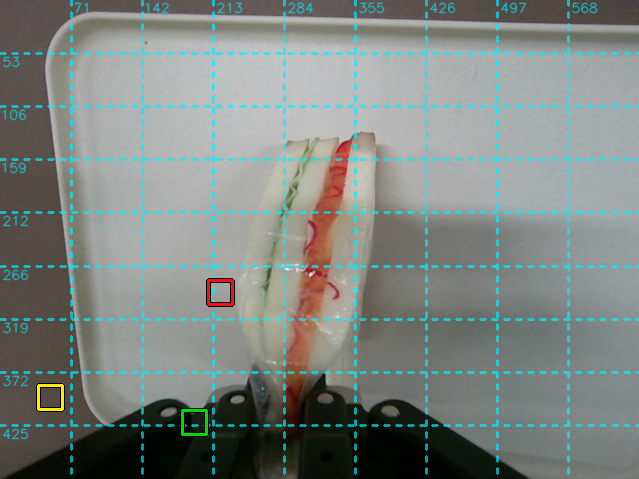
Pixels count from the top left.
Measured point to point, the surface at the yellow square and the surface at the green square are 246 millimetres apart.
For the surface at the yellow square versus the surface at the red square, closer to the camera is the surface at the red square.
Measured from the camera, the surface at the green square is 113 millimetres away.
